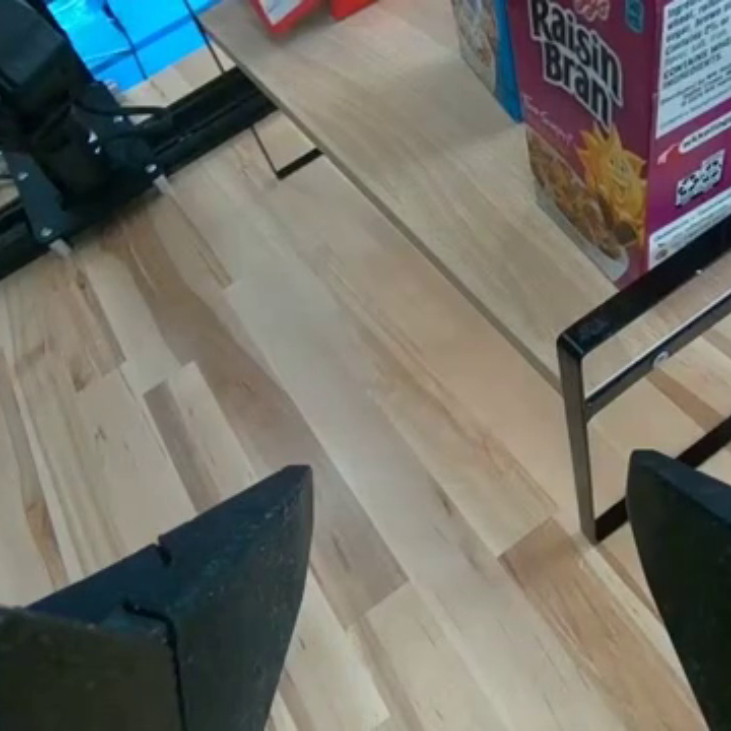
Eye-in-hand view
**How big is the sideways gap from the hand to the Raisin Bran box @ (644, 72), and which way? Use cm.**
right by 4.7

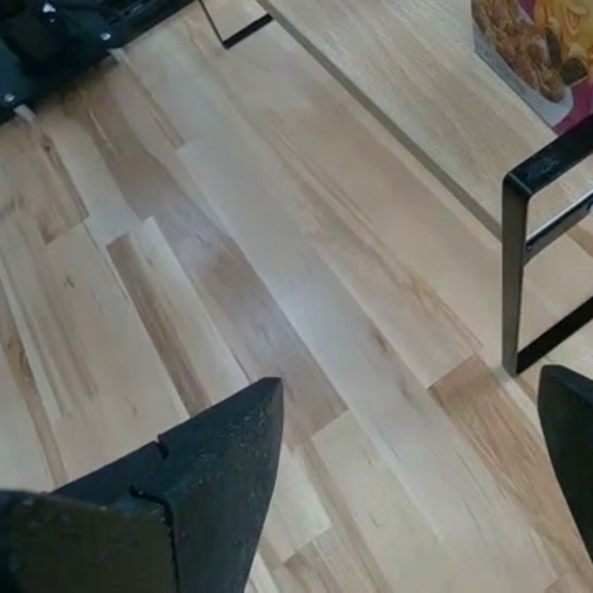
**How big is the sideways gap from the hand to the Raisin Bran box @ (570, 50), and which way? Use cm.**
right by 5.4

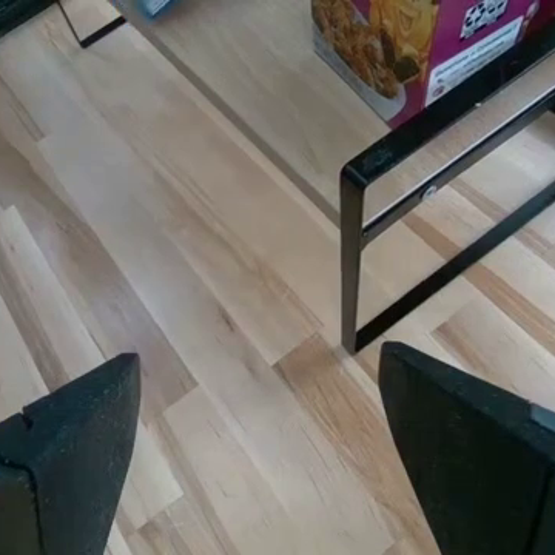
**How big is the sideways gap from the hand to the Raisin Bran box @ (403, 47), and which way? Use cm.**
right by 5.2

